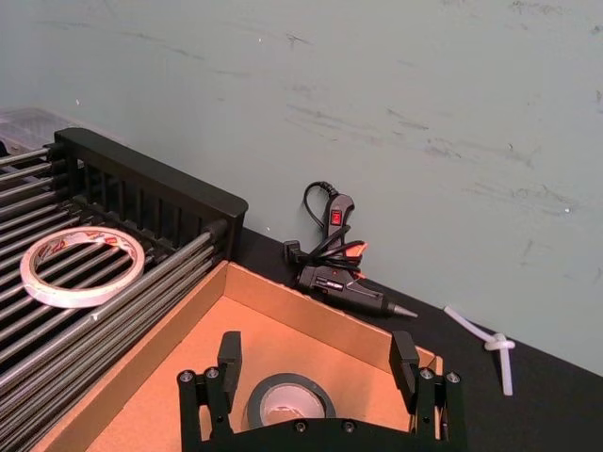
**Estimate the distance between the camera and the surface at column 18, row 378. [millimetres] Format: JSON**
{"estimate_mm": 173}

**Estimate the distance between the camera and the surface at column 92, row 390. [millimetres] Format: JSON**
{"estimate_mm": 210}

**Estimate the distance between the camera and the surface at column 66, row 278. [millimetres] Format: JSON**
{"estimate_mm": 308}

